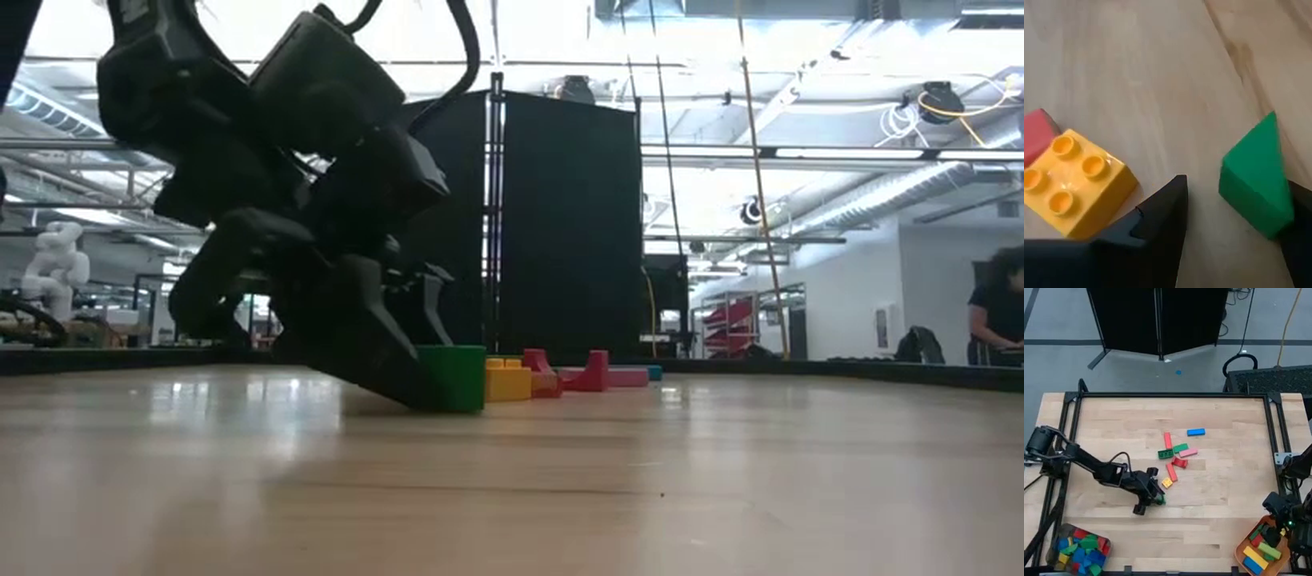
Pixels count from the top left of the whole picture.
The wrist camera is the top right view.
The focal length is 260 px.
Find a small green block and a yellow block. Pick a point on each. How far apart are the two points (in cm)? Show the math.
Small green block: at (1257, 178), depth ≈ 8.8 cm
Yellow block: at (1074, 183), depth ≈ 9.5 cm
Gap across the image ≈ 6.6 cm
Depth gap = 9.5 − 8.8 = 0.7 cm
Straight-line distance = √(gap across the image² + depth gap²) = √(6.6² + 0.7²) = 6.6 cm
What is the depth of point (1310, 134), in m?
0.124
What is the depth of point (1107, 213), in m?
0.103
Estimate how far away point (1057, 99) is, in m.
0.138
